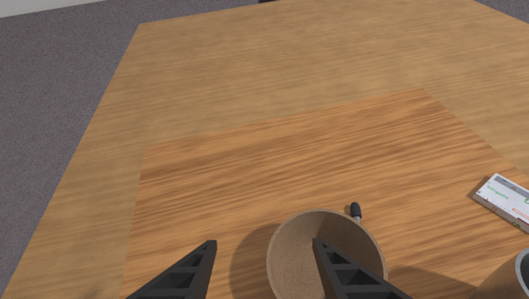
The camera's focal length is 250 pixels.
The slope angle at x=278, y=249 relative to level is 82 deg.
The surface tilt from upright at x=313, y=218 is 3 deg.
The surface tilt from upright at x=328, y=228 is 12 deg.
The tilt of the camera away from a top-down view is 43 deg.
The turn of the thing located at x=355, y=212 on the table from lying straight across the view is 84 deg.
